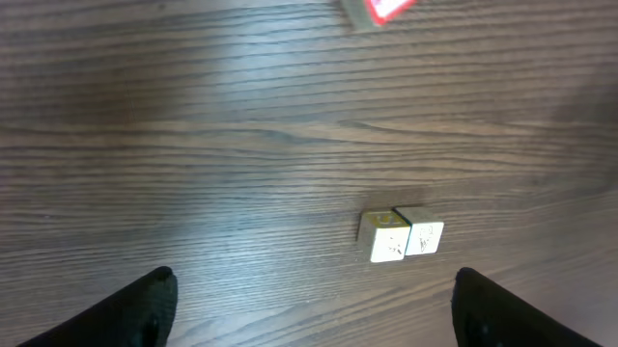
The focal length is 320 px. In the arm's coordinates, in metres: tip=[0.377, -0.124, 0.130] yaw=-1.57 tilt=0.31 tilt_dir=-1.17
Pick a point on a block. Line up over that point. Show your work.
Block: at (384, 227)
Going straight down, the gripper lands at: (252, 159)
Error right in the image ≈ 0.094 m
Error up in the image ≈ -0.054 m
Image right, in the arm's axes = (cos(yaw), sin(yaw)) = (cos(-1.57), sin(-1.57)) = (0.001, -1.000)
Image up, in the arm's axes = (-sin(yaw), cos(yaw)) = (1.000, 0.001)
Move = error right × image right + error up × image up = 0.094 × (0.001, -1.000) + (-0.054) × (1.000, 0.001) = (-0.054, -0.094) m
New position = tip + move = (0.377, -0.124) + (-0.054, -0.094) = (0.323, -0.218) m
Distance to move = √((-0.054)² + (-0.094)²) = 0.108 m
Lined up before moving (within 0.02 m)? 0.108 ≥ 0.02, so no
